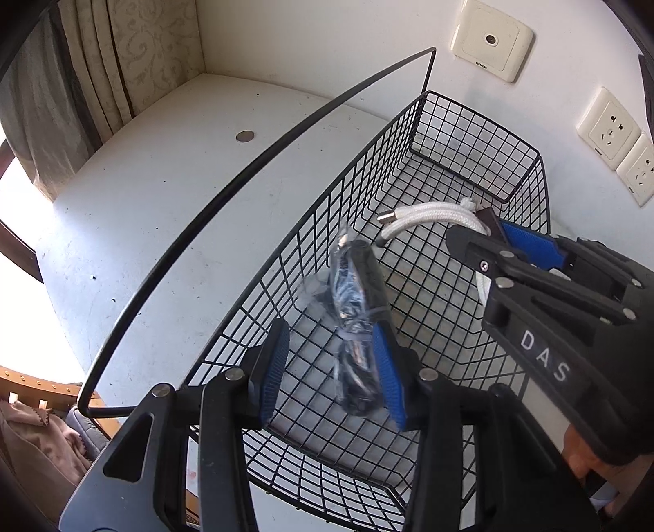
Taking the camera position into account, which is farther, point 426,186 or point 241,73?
point 241,73

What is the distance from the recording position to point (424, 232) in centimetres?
23.7

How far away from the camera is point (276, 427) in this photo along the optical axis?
0.16 metres

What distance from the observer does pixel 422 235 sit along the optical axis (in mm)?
236

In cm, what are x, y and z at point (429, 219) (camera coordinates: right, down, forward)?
(5.6, -2.4, 13.0)

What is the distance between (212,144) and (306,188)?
0.15m

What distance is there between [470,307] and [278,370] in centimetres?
18.9

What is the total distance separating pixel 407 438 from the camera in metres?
0.16

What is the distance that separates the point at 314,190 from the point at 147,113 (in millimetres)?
393

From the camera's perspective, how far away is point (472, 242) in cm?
11.2

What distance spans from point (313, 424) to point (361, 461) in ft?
0.16

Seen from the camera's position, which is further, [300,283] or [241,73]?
[241,73]

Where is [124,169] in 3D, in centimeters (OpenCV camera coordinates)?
(-30.1, -13.8, 25.9)

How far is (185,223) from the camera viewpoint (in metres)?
0.23

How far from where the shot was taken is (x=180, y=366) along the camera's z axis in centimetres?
17.0

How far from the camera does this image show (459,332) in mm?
194

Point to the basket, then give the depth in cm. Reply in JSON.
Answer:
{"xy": [470, 111], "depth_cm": 20.1}

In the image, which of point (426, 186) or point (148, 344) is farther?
point (426, 186)
